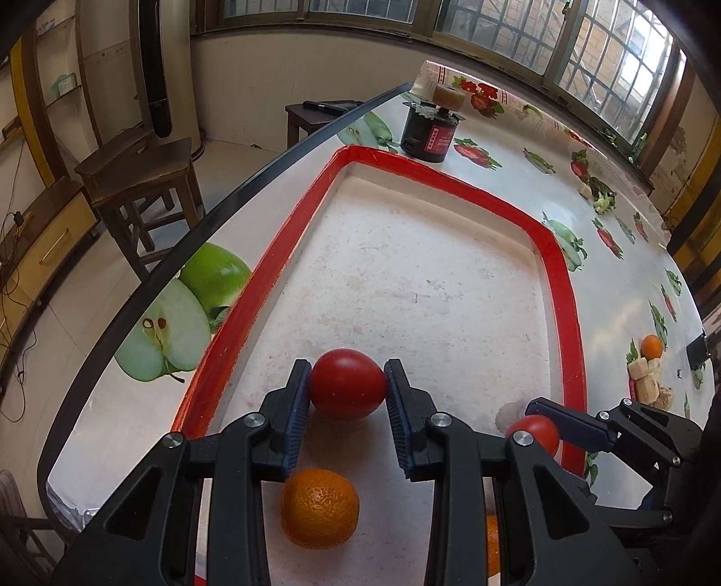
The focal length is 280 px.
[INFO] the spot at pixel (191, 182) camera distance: 850 millimetres.
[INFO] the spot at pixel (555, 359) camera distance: 155 millimetres.
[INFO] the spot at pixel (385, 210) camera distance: 206 millimetres.
